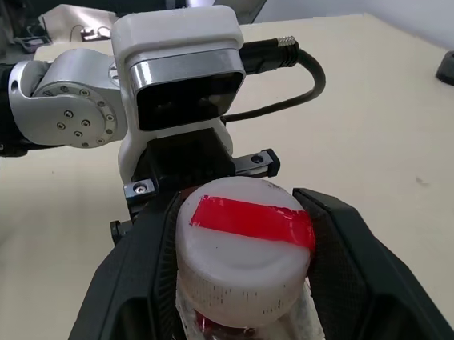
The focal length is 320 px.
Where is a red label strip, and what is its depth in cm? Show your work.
Position in the image: (218, 214)
Edges: (197, 206), (313, 232)
Apparent span = √((313 - 197)² + (232 - 206)²) = 119 px
True span ≈ 3.1 cm
Depth = focal length × true span / apparent span = 320 × 3.1 / 119 = 8.3 cm
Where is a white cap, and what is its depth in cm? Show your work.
Position in the image: (241, 280)
Edges: (177, 252), (309, 252)
Apparent span = 309 - 177 = 132 px
True span ≈ 3.3 cm
Depth = focal length × true span / apparent span = 320 × 3.3 / 132 = 8.0 cm
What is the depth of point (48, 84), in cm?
20.4
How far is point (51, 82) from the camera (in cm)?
20.3
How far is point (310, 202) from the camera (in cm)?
8.6
